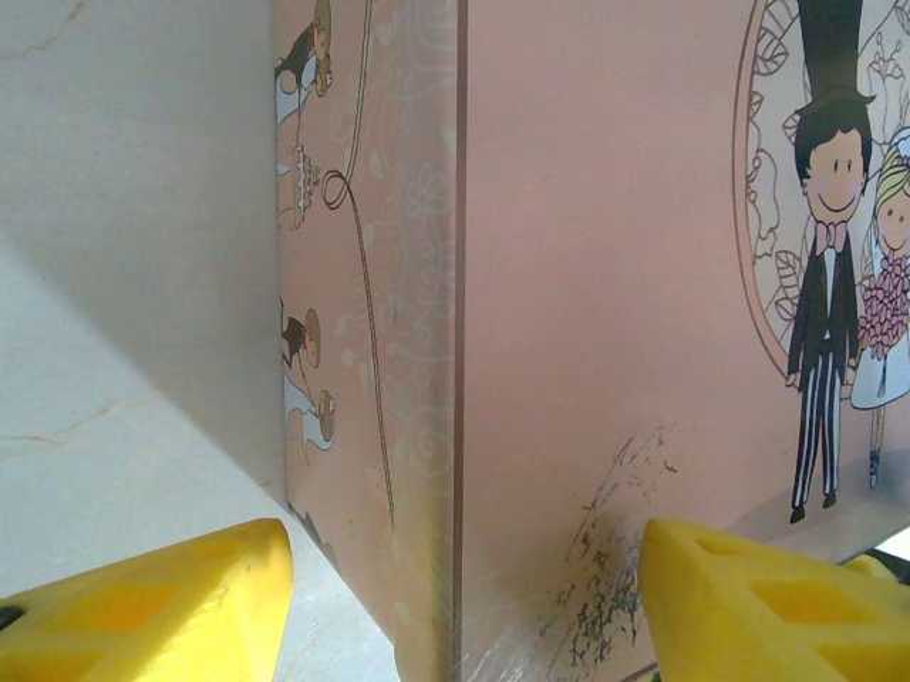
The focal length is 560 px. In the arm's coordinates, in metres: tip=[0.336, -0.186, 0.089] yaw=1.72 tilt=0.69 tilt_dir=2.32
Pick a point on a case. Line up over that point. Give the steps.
Case: at (458, 355)
Where the gripper would land: (465, 548)
Error right in the image ≈ -0.011 m
Error up in the image ≈ 0.035 m
Image right, in the arm's axes = (cos(yaw), sin(yaw)) = (cos(1.72), sin(1.72)) = (-0.149, 0.989)
Image up, in the arm's axes = (-sin(yaw), cos(yaw)) = (-0.989, -0.149)
Move = error right × image right + error up × image up = -0.011 × (-0.149, 0.989) + 0.035 × (-0.989, -0.149) = (-0.033, -0.016) m
New position = tip + move = (0.336, -0.186) + (-0.033, -0.016) = (0.303, -0.202) m
Distance to move = √((-0.033)² + (-0.016)²) = 0.037 m
Lined up before moving (within 0.02 m)? 0.037 ≥ 0.02, so no
